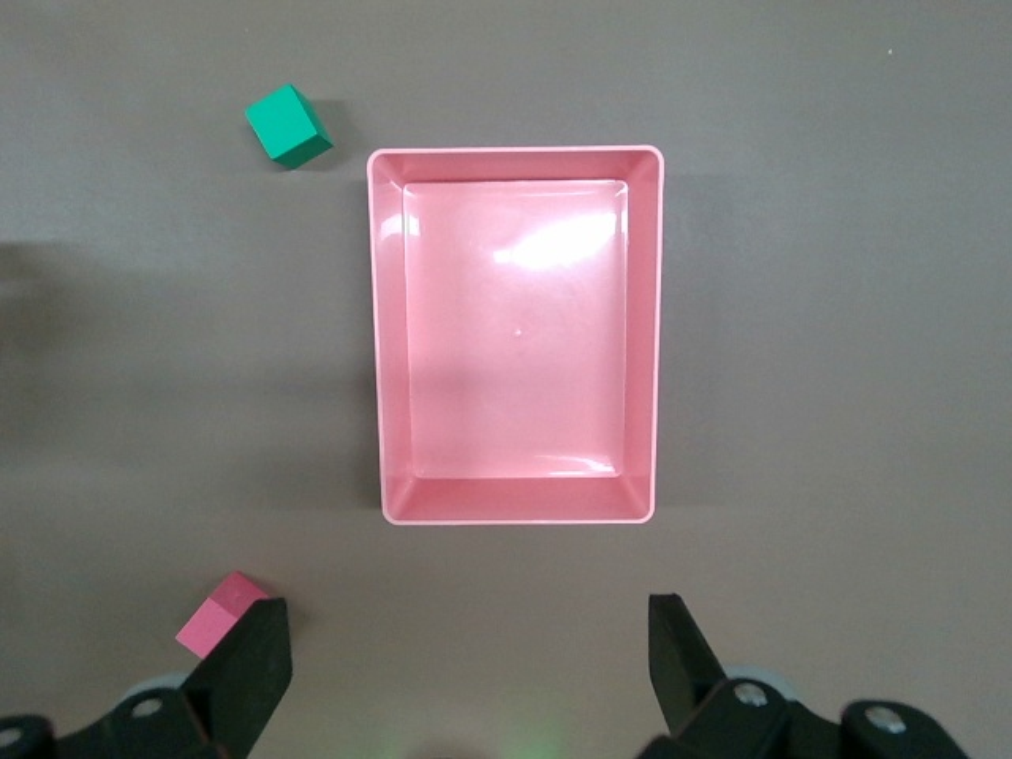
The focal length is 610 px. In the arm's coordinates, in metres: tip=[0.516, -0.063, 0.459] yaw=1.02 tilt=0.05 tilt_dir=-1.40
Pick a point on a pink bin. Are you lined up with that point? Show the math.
Pink bin: at (381, 317)
Going straight down, the gripper lands at: (511, 373)
Gap right in the image: about -0.109 m
Gap up in the image: about 0.062 m
Image right, in the arm's axes = (cos(yaw), sin(yaw)) = (cos(1.02), sin(1.02)) = (0.523, 0.852)
Image up, in the arm's axes = (-sin(yaw), cos(yaw)) = (-0.852, 0.523)
Move = gap right * image right + gap up * image up = -0.109 * (0.523, 0.852) + 0.062 * (-0.852, 0.523) = (-0.110, -0.060) m
New position = tip + move = (0.516, -0.063) + (-0.110, -0.060) = (0.406, -0.123) m
Length of the move = sqrt((-0.110)^2 + (-0.060)^2) = 0.125 m
Lined up (within 0.02 m)? 0.125 >= 0.02, so no
